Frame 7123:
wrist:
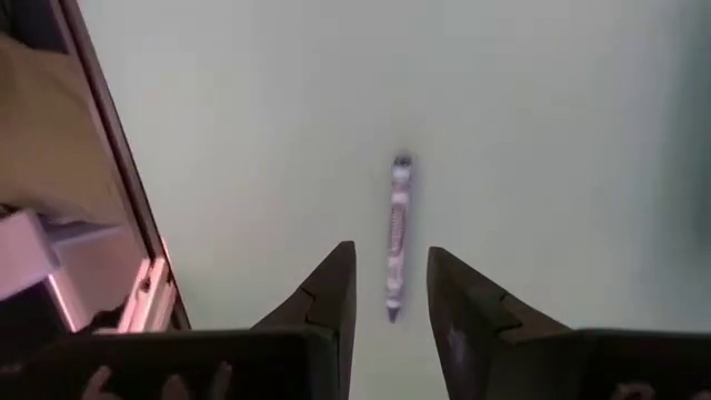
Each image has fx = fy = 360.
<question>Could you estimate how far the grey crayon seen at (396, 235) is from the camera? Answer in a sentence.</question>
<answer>The distance between the lens and the grey crayon seen at (396, 235) is 19.0 cm.</answer>
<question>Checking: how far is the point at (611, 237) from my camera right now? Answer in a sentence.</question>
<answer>The point at (611, 237) lies at roughly 16.4 cm from the camera.</answer>
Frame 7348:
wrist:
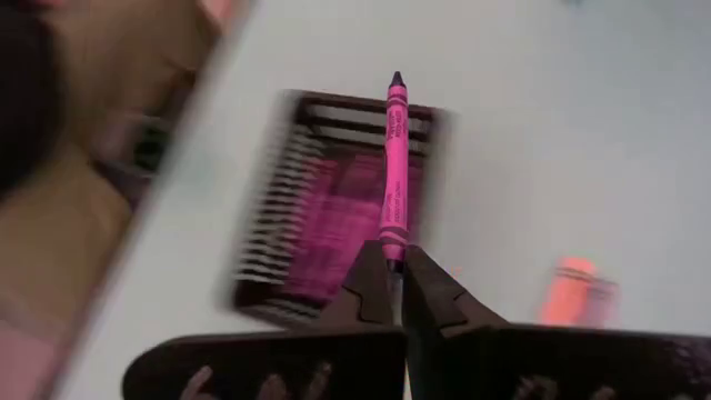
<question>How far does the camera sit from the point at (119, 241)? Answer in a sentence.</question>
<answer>The range from the camera to the point at (119, 241) is 30.6 cm.</answer>
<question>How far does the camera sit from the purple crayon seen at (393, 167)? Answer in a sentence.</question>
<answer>The depth of the purple crayon seen at (393, 167) is 11.8 cm.</answer>
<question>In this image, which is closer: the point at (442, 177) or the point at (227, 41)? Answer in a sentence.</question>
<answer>Of the point at (442, 177) and the point at (227, 41), the camera is closer to the point at (442, 177).</answer>
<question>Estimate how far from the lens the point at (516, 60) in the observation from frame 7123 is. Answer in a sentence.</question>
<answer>Seen from the camera, the point at (516, 60) in the observation from frame 7123 lies at a depth of 15.4 cm.</answer>
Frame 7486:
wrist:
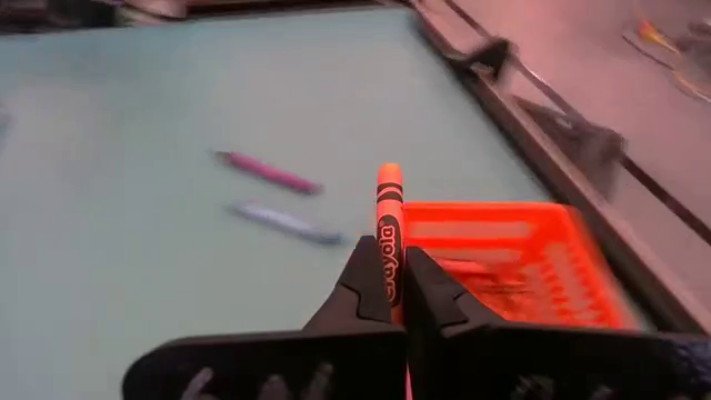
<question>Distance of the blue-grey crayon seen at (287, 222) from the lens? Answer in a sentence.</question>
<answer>The camera sees the blue-grey crayon seen at (287, 222) at a depth of 26.0 cm.</answer>
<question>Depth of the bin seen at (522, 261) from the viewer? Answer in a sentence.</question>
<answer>Relative to the camera, the bin seen at (522, 261) sits at a depth of 23.1 cm.</answer>
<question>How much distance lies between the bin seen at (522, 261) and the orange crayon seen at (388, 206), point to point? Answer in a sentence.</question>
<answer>The estimated distance from the orange crayon seen at (388, 206) to the bin seen at (522, 261) is 15.9 cm.</answer>
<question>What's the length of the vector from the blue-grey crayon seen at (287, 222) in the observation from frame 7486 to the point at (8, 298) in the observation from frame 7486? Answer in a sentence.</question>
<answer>Measured in 3D, the distance from the blue-grey crayon seen at (287, 222) in the observation from frame 7486 to the point at (8, 298) in the observation from frame 7486 is 17.1 cm.</answer>
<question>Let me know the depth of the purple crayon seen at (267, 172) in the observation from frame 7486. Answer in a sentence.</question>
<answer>Measured from the camera, the purple crayon seen at (267, 172) in the observation from frame 7486 is 28.5 cm away.</answer>
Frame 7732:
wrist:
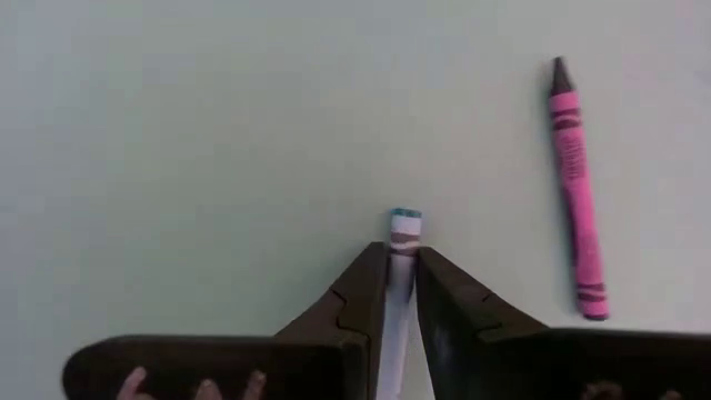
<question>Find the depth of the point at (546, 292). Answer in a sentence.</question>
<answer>The estimated depth of the point at (546, 292) from the camera is 11.9 cm.</answer>
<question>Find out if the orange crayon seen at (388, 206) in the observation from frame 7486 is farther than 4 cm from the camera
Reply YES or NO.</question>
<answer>YES.</answer>
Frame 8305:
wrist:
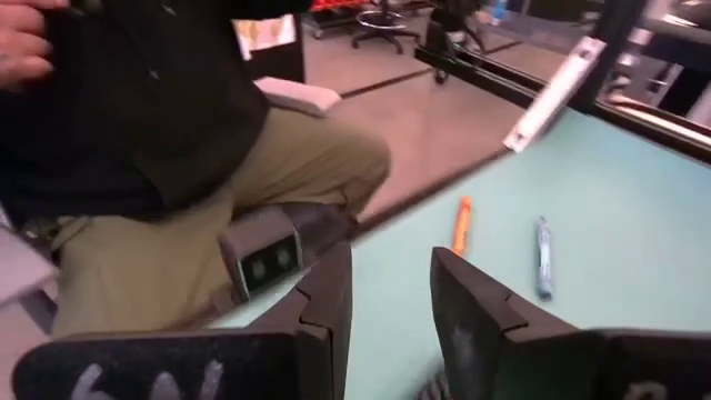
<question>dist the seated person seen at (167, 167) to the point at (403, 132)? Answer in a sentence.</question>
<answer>The distance from the seated person seen at (167, 167) to the point at (403, 132) is 176.2 cm.</answer>
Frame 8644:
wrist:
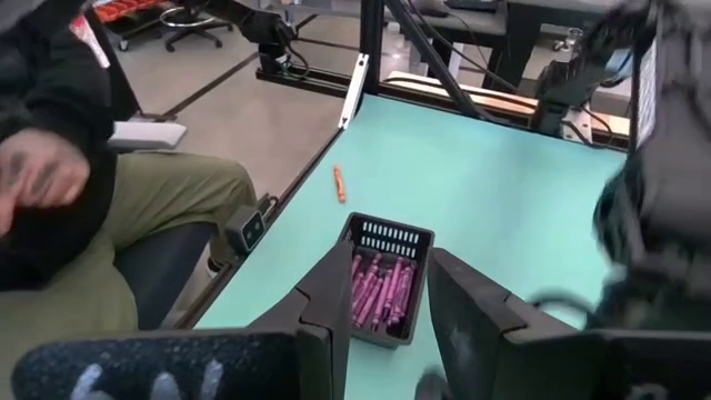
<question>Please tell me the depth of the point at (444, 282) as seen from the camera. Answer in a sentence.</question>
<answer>Along the camera's viewing axis, the point at (444, 282) is 8.6 cm out.</answer>
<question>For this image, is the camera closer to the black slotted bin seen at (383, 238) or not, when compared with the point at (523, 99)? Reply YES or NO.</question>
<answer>YES.</answer>
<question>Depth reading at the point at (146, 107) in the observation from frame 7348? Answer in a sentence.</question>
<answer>The camera is separated from the point at (146, 107) in the observation from frame 7348 by 29.4 cm.</answer>
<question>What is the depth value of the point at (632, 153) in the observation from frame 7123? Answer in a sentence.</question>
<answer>The camera is separated from the point at (632, 153) in the observation from frame 7123 by 15.2 cm.</answer>
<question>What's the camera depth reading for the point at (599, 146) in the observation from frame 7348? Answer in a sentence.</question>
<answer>The camera is separated from the point at (599, 146) in the observation from frame 7348 by 25.4 cm.</answer>
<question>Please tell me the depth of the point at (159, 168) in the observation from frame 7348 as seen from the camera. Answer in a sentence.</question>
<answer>The z-distance from the camera to the point at (159, 168) in the observation from frame 7348 is 30.6 cm.</answer>
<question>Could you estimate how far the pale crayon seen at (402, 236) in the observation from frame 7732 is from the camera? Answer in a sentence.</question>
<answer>Seen from the camera, the pale crayon seen at (402, 236) in the observation from frame 7732 lies at a depth of 10.5 cm.</answer>
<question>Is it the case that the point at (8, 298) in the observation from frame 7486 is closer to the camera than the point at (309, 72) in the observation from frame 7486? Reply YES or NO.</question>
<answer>YES.</answer>
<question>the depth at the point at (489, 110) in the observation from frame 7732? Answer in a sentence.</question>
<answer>In camera coordinates, the point at (489, 110) in the observation from frame 7732 has a depth of 11.2 cm.</answer>
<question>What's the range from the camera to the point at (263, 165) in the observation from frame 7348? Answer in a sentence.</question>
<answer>The camera sees the point at (263, 165) in the observation from frame 7348 at a depth of 30.1 cm.</answer>
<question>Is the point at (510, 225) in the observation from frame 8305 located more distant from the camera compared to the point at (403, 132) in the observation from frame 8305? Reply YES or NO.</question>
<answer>NO.</answer>
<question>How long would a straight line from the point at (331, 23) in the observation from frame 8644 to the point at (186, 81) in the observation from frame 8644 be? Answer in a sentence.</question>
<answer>The estimated distance from the point at (186, 81) in the observation from frame 8644 to the point at (331, 23) in the observation from frame 8644 is 159.3 cm.</answer>
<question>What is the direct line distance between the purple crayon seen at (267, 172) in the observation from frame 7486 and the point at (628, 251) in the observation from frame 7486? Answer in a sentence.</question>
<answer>The vector from the purple crayon seen at (267, 172) in the observation from frame 7486 to the point at (628, 251) in the observation from frame 7486 has a length of 27.1 cm.</answer>
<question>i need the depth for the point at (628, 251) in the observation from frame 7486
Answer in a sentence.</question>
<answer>The range from the camera to the point at (628, 251) in the observation from frame 7486 is 25.2 cm.</answer>
